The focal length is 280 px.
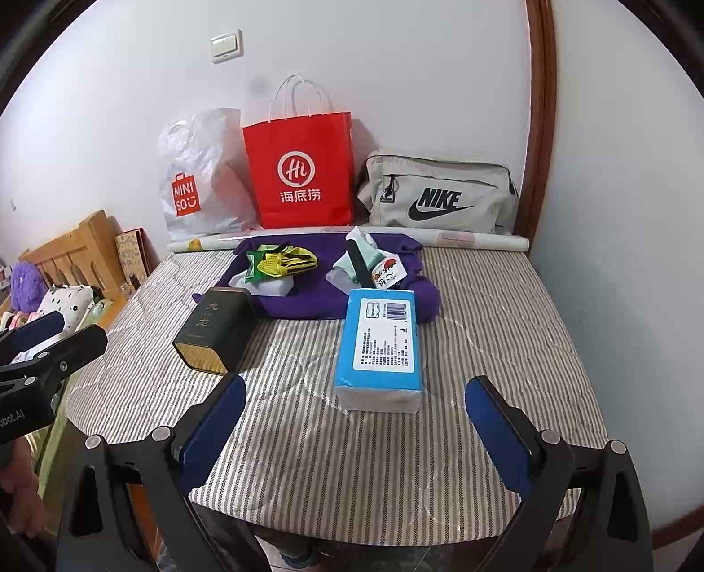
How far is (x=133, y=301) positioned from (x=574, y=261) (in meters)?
1.024

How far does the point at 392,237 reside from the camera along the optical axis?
544 mm

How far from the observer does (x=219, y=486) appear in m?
0.218

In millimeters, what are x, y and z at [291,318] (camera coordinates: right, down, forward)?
(-94, 49, 419)

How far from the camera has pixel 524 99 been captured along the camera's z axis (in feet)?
1.628

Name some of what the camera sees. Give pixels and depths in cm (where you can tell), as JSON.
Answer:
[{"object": "purple cloth", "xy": [306, 295]}, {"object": "small card", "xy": [389, 272], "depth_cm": 44.6}, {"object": "blue tissue pack", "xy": [382, 344], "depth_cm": 30.0}, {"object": "dark green tin", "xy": [216, 331], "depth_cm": 32.3}]

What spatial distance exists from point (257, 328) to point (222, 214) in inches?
13.22

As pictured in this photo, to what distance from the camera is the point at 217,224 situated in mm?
597

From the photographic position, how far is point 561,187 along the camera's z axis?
0.513 meters

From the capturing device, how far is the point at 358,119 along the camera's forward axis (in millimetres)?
593

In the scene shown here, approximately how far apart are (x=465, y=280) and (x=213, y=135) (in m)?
0.622

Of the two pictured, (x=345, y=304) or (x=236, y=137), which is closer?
(x=345, y=304)

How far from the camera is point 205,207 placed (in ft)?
1.840

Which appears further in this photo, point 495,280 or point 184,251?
point 184,251

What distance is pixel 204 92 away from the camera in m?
0.529

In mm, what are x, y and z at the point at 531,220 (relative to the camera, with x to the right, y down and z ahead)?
(512, -195, 655)

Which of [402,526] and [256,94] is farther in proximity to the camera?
[256,94]

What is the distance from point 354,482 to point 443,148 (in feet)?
2.357
